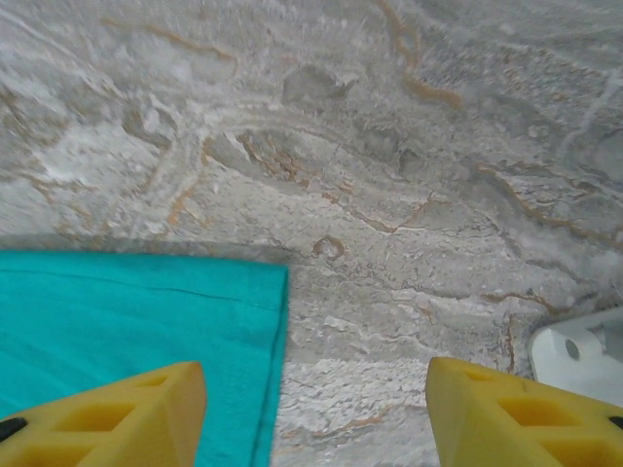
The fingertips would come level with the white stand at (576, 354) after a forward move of 0.064 m.
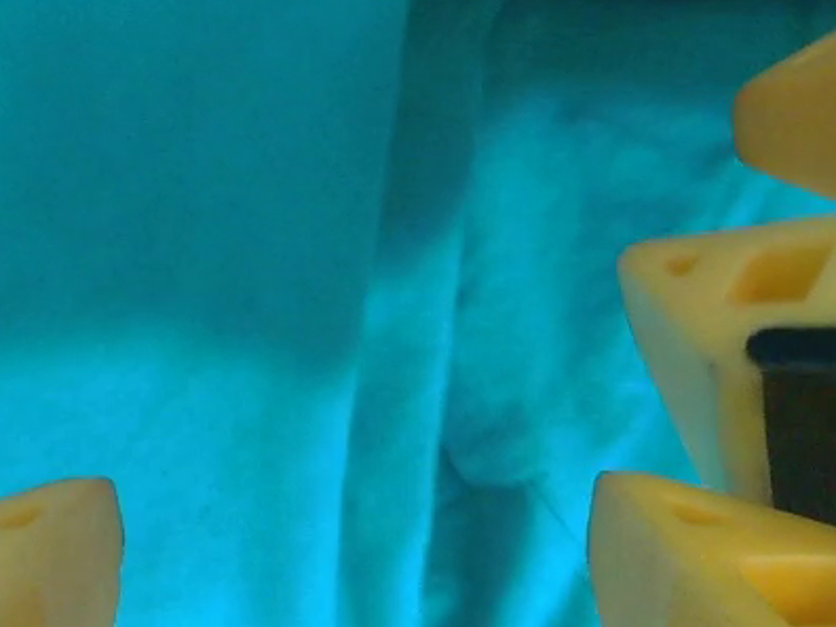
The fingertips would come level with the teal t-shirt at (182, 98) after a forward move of 0.053 m.
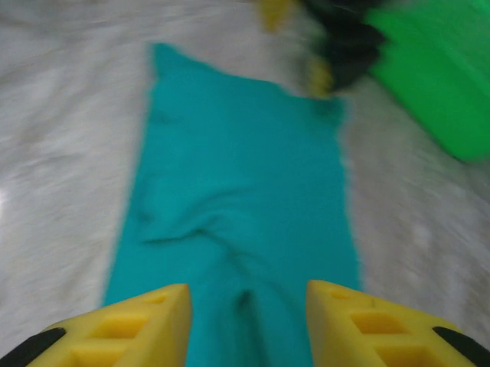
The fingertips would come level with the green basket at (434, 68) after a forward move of 0.293 m.
